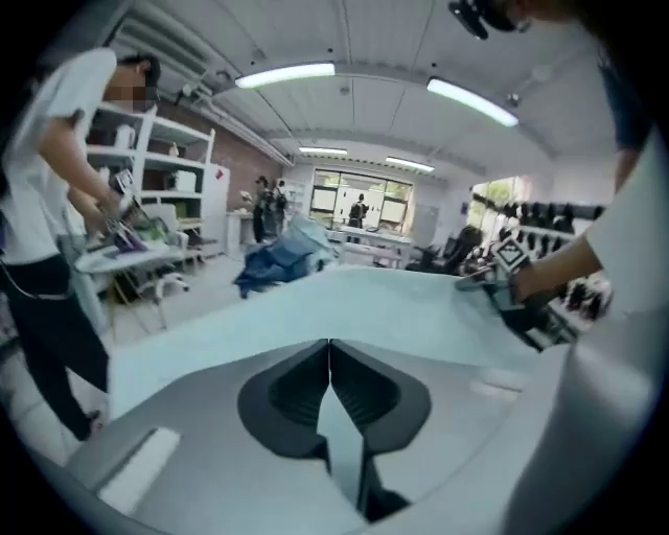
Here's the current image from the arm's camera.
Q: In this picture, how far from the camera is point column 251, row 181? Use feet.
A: 12.1 feet
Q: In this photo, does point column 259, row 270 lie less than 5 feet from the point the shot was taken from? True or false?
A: True
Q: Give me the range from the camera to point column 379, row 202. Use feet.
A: 15.7 feet
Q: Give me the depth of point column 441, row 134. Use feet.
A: 7.1 feet
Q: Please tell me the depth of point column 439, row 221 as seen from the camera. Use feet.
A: 15.4 feet
